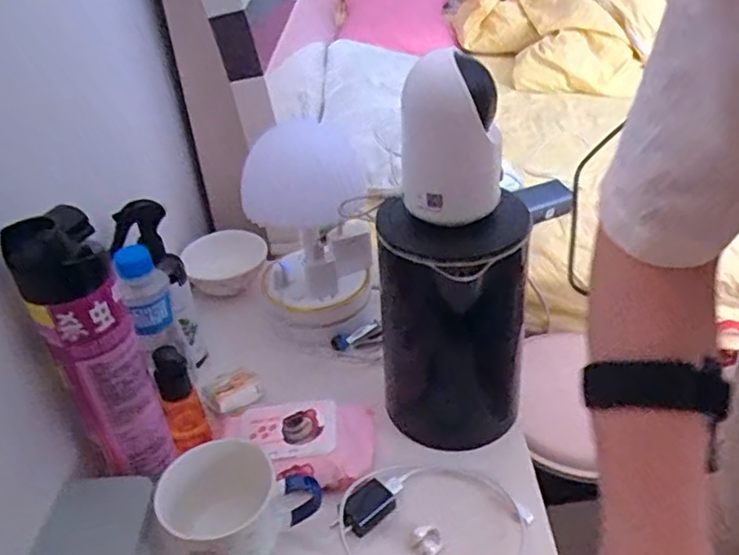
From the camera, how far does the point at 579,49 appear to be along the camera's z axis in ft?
4.949

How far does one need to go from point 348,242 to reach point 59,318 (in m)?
0.362

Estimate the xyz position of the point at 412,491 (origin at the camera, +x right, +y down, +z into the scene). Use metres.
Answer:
(0.039, 0.194, 0.557)

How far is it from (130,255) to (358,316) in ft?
0.913

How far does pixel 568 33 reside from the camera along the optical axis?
1537 millimetres

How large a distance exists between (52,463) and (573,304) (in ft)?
2.400

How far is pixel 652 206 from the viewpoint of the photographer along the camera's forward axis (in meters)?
0.296

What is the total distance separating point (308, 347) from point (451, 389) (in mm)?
180

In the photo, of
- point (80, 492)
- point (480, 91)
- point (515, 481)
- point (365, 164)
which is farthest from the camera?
point (365, 164)

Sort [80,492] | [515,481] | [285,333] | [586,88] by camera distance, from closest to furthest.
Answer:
[80,492]
[515,481]
[285,333]
[586,88]

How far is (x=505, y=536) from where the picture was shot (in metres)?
0.513

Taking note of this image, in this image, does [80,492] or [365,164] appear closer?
[80,492]

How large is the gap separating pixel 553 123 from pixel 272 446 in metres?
1.043

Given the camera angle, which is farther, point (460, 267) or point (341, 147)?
point (341, 147)

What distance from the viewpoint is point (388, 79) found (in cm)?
133.4

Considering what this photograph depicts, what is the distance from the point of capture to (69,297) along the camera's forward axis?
43.5cm

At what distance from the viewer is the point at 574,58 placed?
1.514 meters

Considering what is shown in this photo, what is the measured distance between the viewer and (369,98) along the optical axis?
49.18 inches

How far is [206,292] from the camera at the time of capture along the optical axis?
79.4 cm

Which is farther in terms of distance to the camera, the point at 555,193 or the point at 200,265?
the point at 555,193

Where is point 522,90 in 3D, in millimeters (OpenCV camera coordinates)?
(373, -456, 1497)

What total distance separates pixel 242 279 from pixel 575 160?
28.01 inches

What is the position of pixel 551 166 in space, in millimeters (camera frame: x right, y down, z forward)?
(342, -207, 1153)
